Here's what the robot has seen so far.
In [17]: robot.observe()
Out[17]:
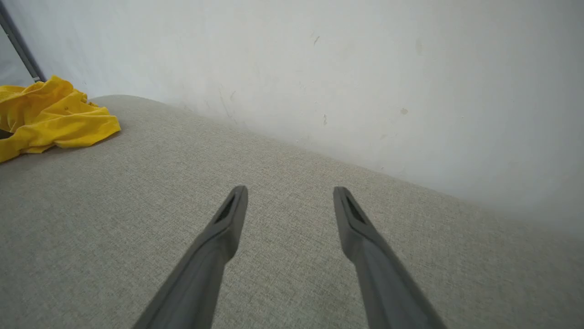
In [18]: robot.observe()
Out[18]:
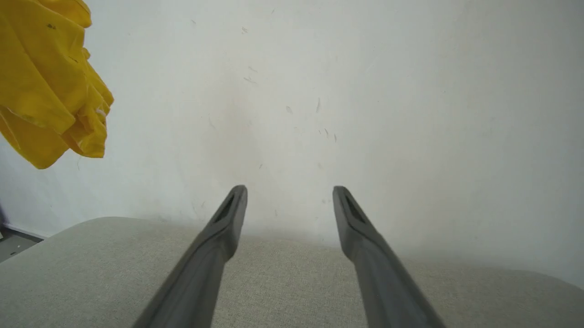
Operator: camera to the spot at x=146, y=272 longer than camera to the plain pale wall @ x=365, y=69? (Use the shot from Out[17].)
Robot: no
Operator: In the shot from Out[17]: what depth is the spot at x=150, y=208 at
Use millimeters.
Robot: 210 mm
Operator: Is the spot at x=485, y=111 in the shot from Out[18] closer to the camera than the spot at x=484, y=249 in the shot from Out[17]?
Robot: no
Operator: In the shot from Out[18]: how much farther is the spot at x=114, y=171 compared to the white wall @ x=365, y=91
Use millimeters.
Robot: 315 mm
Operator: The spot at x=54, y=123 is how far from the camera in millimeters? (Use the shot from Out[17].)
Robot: 279 mm
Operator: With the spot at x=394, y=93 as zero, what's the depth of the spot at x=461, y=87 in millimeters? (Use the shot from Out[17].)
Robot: -47 mm
